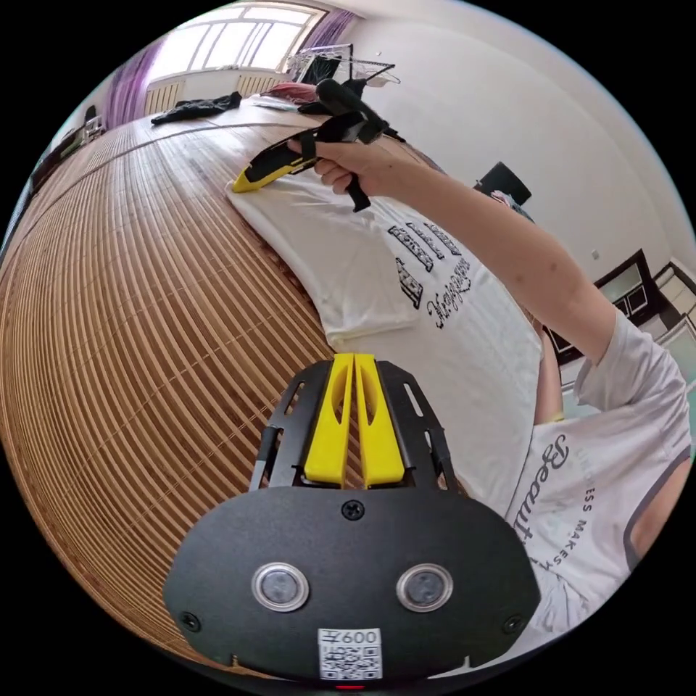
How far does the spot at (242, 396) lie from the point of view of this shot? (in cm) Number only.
25.1
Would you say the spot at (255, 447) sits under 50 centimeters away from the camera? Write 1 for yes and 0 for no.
1
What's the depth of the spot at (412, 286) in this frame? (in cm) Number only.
47.5
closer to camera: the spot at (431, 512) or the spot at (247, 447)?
spot at (431, 512)
